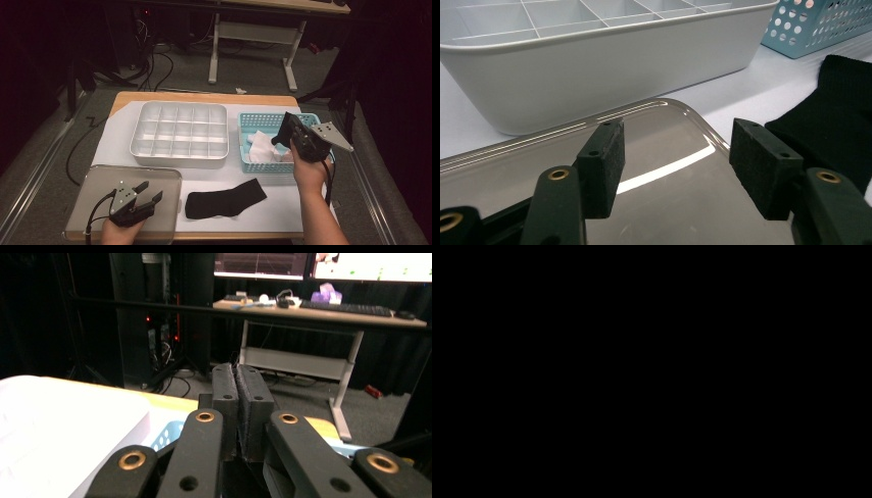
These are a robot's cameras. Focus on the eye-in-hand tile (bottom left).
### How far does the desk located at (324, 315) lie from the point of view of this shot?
Around 3.4 feet

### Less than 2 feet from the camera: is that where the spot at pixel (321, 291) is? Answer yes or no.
No

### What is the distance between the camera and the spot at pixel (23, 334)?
Around 4.0 feet

